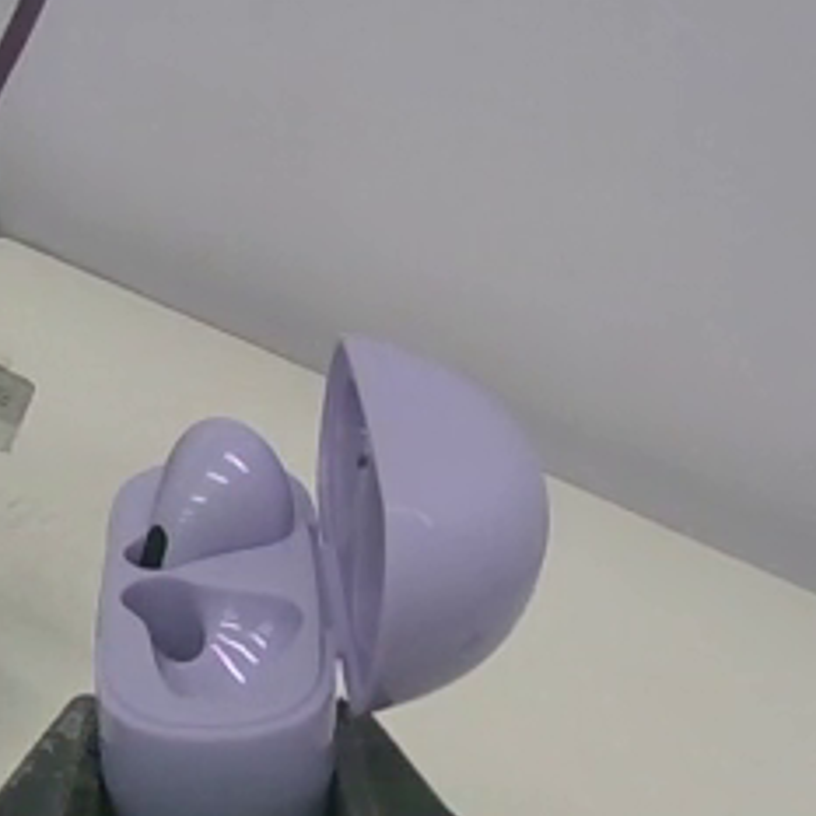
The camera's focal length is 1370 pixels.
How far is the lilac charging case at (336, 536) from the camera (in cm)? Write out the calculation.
Actual size ~ 4.8 cm
Edge pixels: (111, 800), (469, 382)
Apparent size = sqrt((469 - 111)**2 + (800 - 382)**2) = 550 px
Distance = focal length * actual size / apparent size = 1370 * 4.8 / 550 = 12.0 cm
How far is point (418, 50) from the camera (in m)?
0.685
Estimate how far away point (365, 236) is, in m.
0.745
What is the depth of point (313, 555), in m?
0.127
